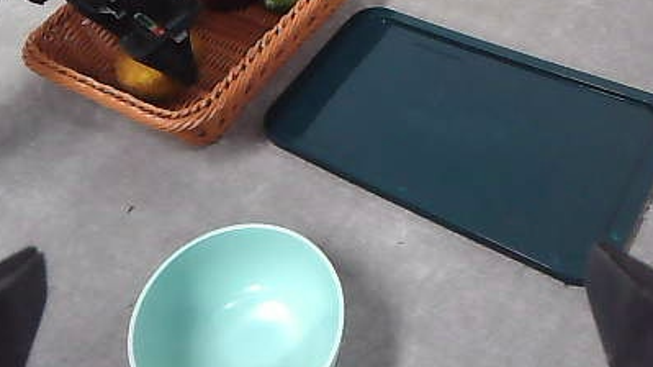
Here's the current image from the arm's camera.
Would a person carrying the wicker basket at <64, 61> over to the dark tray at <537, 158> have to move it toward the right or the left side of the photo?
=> Right
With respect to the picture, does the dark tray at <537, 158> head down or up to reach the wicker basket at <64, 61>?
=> Up
